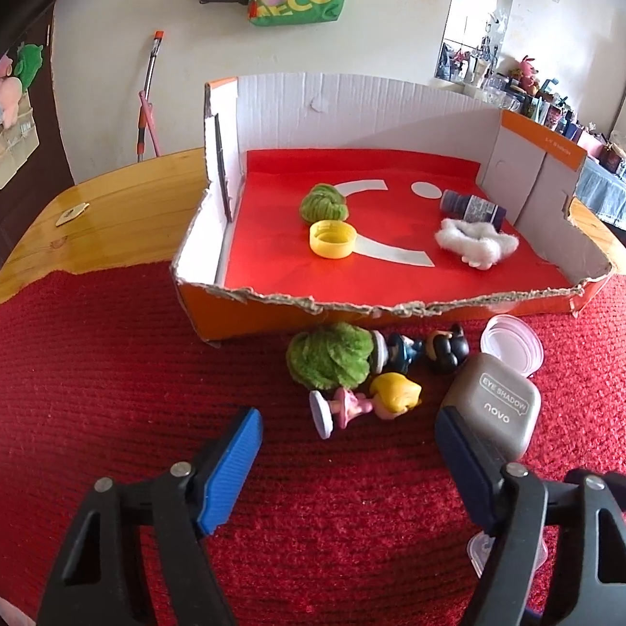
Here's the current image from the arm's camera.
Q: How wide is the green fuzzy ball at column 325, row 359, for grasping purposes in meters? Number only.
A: 0.035
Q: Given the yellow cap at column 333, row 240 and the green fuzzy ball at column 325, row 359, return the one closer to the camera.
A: green fuzzy ball
